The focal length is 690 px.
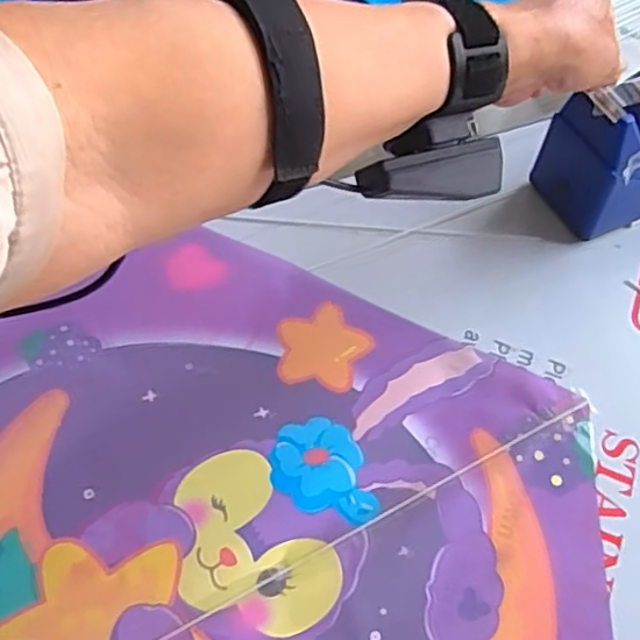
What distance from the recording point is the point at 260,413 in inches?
16.56

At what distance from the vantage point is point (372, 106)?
27.3 cm

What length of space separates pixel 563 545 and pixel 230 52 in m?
0.301

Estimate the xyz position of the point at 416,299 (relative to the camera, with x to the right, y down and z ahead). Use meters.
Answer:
(0.065, -0.013, 0.460)

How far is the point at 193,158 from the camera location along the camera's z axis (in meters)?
0.228

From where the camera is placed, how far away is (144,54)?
0.211 m

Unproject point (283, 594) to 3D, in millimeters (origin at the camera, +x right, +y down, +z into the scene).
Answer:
(-18, 145, 362)

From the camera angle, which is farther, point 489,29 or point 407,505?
point 407,505

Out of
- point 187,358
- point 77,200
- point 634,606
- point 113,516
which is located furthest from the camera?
point 187,358

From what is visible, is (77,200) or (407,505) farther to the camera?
(407,505)

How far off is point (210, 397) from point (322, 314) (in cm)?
8.9

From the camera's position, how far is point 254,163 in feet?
0.800

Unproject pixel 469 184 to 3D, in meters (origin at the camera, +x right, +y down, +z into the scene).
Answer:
(0.076, -0.067, 0.344)

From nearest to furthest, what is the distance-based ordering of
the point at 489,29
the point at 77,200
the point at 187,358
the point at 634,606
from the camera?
the point at 77,200 < the point at 489,29 < the point at 634,606 < the point at 187,358

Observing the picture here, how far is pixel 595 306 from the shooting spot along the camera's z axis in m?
0.452

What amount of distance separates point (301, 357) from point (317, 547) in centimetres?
12.1

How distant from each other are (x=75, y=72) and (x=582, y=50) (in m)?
0.249

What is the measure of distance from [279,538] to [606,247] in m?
0.300

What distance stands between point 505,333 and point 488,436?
0.075 meters

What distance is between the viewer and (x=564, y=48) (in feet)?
1.094

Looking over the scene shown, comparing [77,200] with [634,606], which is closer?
[77,200]

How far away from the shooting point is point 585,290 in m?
0.459

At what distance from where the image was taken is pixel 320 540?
1.229ft
